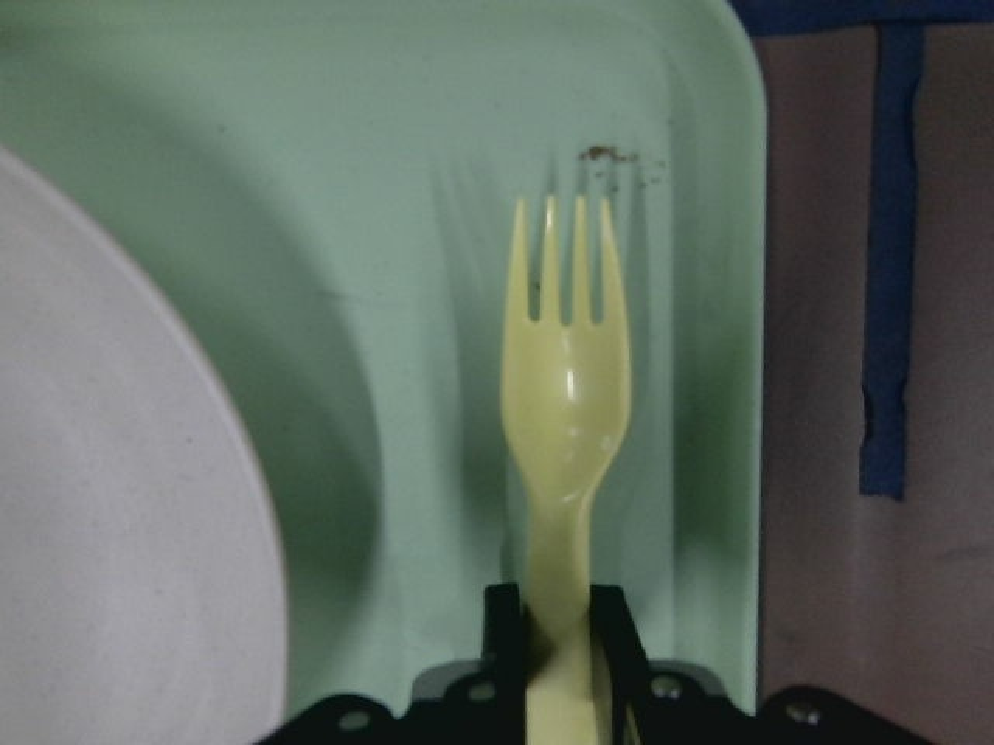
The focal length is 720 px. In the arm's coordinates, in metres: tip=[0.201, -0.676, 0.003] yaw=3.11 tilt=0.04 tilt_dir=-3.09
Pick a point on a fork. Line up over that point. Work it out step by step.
Fork: pixel (564, 368)
Where the gripper would land: (554, 634)
Offset right in the picture ≈ 0.001 m
Offset up in the picture ≈ 0.060 m
Picture right, in the arm's axes = (cos(yaw), sin(yaw)) = (cos(3.11), sin(3.11)) = (-1.000, 0.032)
Picture up, in the arm's axes = (-sin(yaw), cos(yaw)) = (-0.032, -1.000)
Move = offset right × picture right + offset up × picture up = 0.001 × (-1.000, 0.032) + 0.060 × (-0.032, -1.000) = (-0.003, -0.060) m
New position = tip + move = (0.201, -0.676) + (-0.003, -0.060) = (0.198, -0.736) m
Length of the move = √((-0.003)² + (-0.060)²) = 0.060 m
Lined up before moving (within 0.02 m)? 0.060 ≥ 0.02, so no
